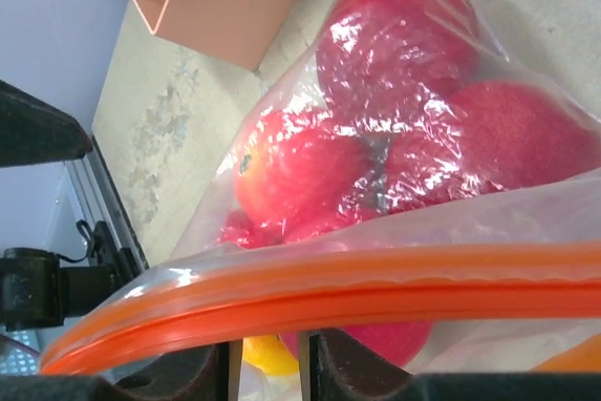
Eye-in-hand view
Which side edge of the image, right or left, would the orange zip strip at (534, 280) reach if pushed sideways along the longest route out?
left
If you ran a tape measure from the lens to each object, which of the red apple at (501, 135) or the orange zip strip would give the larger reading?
the red apple
